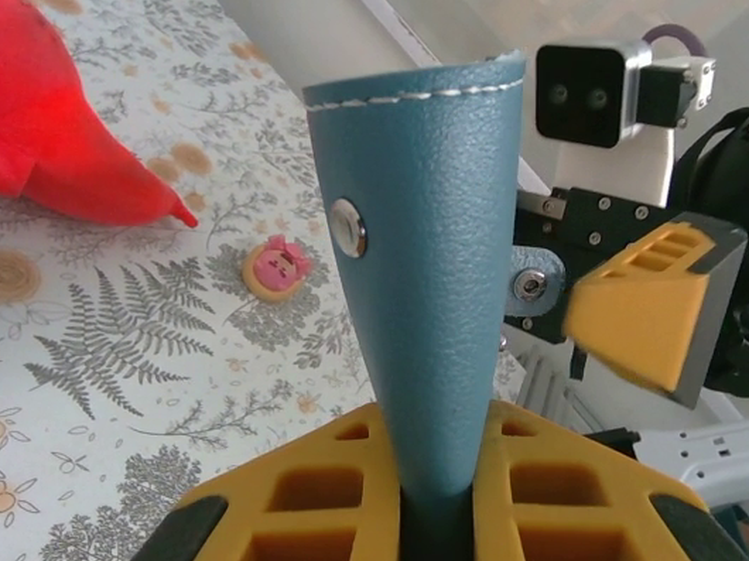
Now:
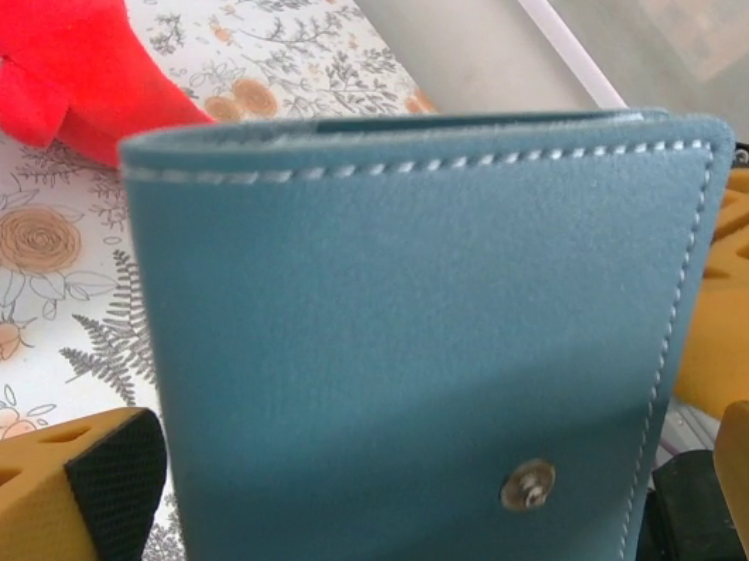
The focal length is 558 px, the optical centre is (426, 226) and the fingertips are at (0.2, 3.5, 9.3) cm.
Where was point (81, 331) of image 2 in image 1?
[42, 349]
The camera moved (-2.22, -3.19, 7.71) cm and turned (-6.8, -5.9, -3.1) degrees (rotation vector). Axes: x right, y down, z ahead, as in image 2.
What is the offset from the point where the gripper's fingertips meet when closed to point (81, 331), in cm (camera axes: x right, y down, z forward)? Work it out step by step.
Match in image 1: (42, 349)
Lens distortion: small
With the camera's turn undone = (42, 349) rotated by (6.8, 5.9, 3.1) degrees = (123, 258)
Parallax in y = 258 − 331 = -73 px
Pixels from centre = 258 − 226 = 32 px
Depth = (focal length × move down − pixels from centre × move ahead) / parallax = (558 × (-3.19) − 32 × 7.71) / (-73) = (-1780.02 − 246.72) / (-73) = -2026.74 / (-73) = 27.8 cm
Right of the camera ≈ -17.4 cm
Down from the camera ≈ 5.3 cm
From the fingertips = (right, down, depth) − fingertips = (-17.4, 5.3, 27.8) − (0.2, 3.5, 9.3) = (-17.6, 1.8, 18.5) cm
Between the fingers? no
